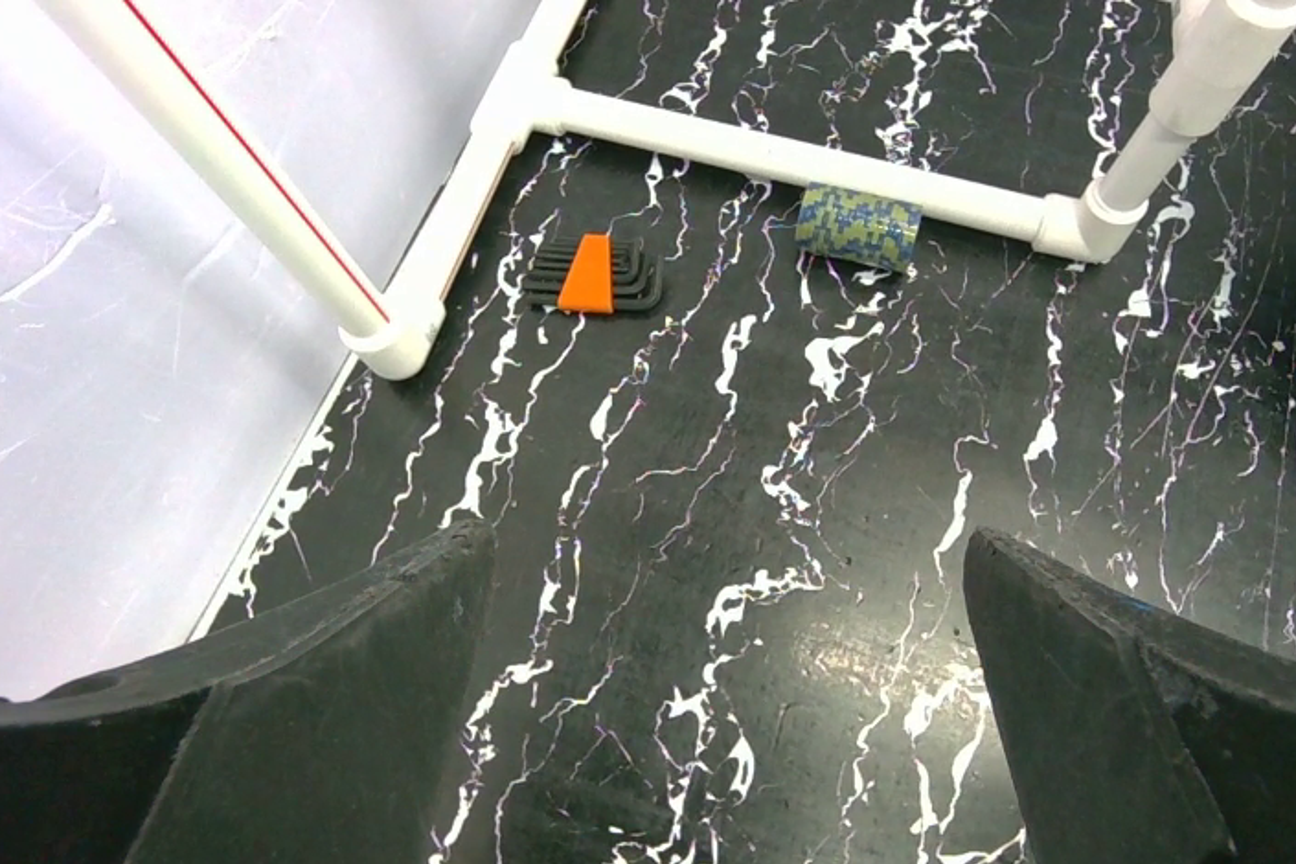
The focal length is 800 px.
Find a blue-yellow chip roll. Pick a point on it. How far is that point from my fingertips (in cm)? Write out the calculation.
Where the fingertips would meet: at (726, 543), depth ≈ 14.9 cm
Blue-yellow chip roll: at (853, 225), depth ≈ 44.3 cm
Ahead = object depth - fingertip depth = 44.3 - 14.9 = 29.4 cm
Right of the fingertips ≈ 6.6 cm
Down from the fingertips ≈ -14.3 cm
Straight-line distance = √(ahead² + right² + down²) = √(29.4² + 6.6² + (-14.3)²) = 33.4 cm
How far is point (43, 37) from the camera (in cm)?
28.1
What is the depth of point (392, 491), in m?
0.428
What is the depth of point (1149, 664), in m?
0.084
